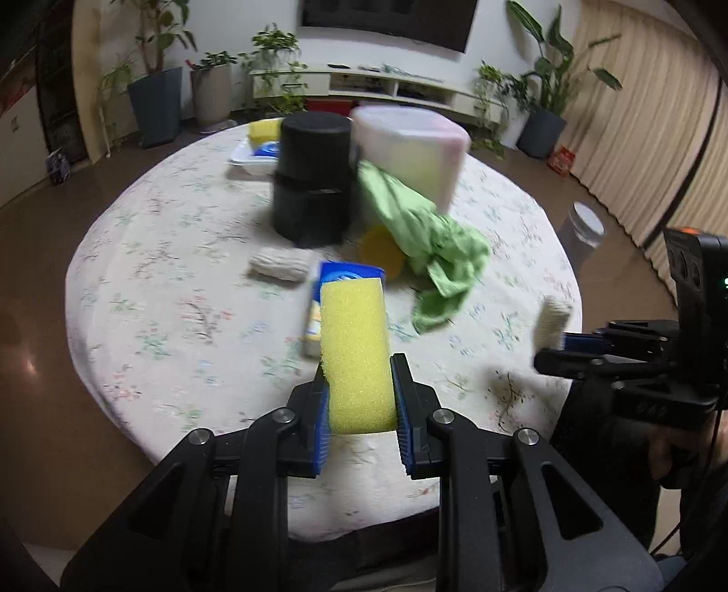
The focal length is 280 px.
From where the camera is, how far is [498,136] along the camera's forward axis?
2042 mm

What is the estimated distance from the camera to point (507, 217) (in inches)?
14.80

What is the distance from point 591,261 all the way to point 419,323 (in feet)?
5.745

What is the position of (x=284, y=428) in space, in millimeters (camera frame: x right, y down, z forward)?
(-22, 39, 70)

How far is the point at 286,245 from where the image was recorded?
27.0 centimetres

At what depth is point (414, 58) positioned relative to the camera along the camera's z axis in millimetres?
1644

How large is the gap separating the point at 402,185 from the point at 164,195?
0.319 m

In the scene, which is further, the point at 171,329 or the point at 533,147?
the point at 533,147

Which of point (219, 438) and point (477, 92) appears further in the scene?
point (477, 92)

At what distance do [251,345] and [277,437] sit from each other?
5.77 inches

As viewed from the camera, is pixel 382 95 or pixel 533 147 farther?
pixel 533 147

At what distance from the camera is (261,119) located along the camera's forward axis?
1.543 metres

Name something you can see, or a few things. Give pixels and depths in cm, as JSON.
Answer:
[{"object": "small bin", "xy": [584, 225], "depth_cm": 86.1}, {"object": "black cylinder", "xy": [314, 181], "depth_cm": 23.2}, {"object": "round yellow sponge", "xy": [380, 245], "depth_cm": 24.9}, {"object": "white tray", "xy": [252, 160], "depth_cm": 32.2}, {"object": "green cloth", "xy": [427, 242], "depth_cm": 22.1}, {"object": "tall translucent container", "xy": [409, 154], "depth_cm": 22.1}]

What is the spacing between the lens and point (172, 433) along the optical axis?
143 mm

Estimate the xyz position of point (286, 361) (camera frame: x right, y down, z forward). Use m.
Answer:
(-0.055, 0.052, 0.197)

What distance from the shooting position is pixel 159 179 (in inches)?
12.94

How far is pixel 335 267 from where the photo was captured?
22.4 cm

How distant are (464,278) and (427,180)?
3.81 inches
